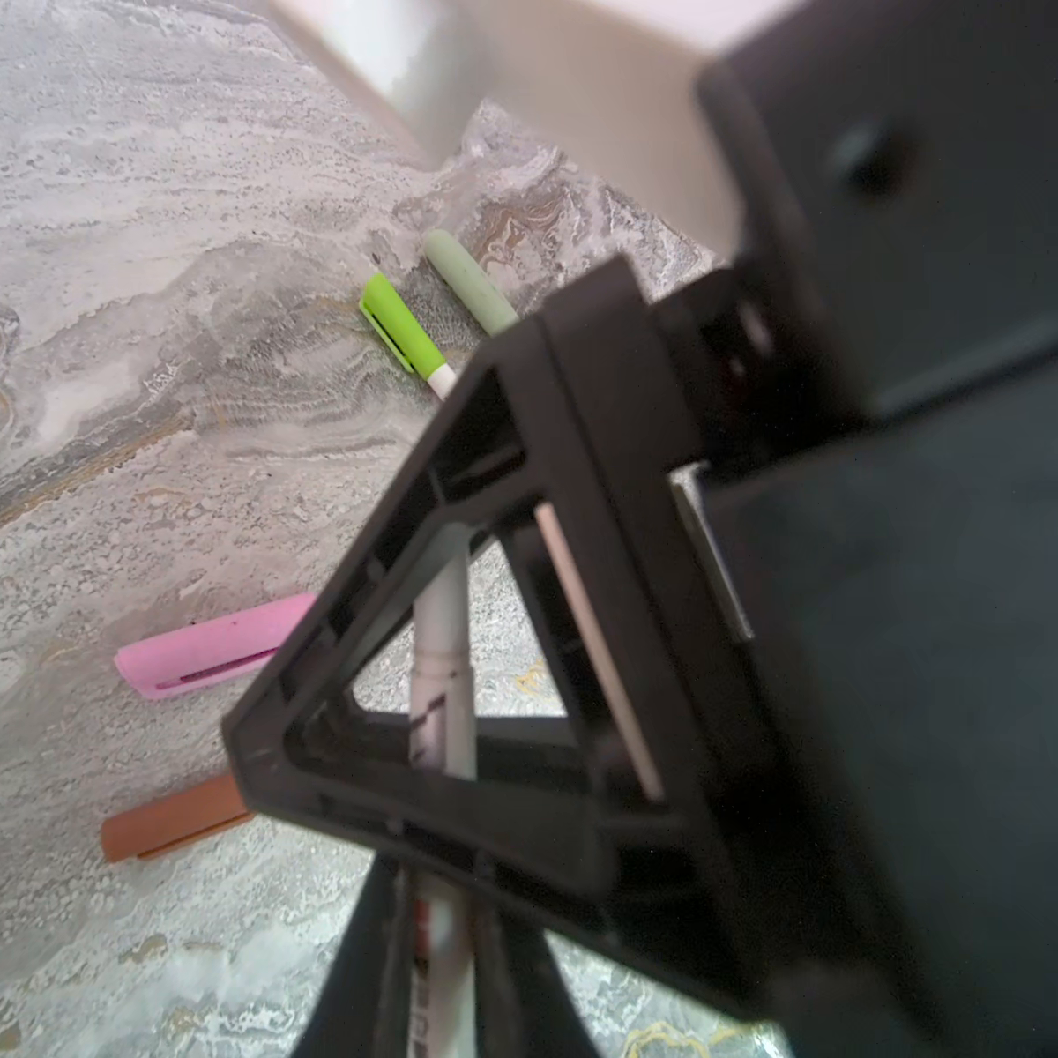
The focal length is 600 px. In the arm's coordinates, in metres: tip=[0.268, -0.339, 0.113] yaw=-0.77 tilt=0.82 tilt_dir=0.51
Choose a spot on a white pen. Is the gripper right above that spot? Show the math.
White pen: at (443, 631)
Spot straight below the gripper: (440, 862)
Offset right in the image ≈ -0.004 m
Offset up in the image ≈ 0.032 m
Image right, in the arm's axes = (cos(yaw), sin(yaw)) = (cos(-0.77), sin(-0.77)) = (0.718, -0.696)
Image up, in the arm's axes = (-sin(yaw), cos(yaw)) = (0.696, 0.718)
Move = offset right × image right + offset up × image up = -0.004 × (0.718, -0.696) + 0.032 × (0.696, 0.718) = (0.019, 0.026) m
Target = tip + move = (0.268, -0.339) + (0.019, 0.026) = (0.287, -0.313) m
Length of the move = √(0.019² + 0.026²) = 0.032 m
Lined up (within 0.02 m)? 0.032 ≥ 0.02, so no
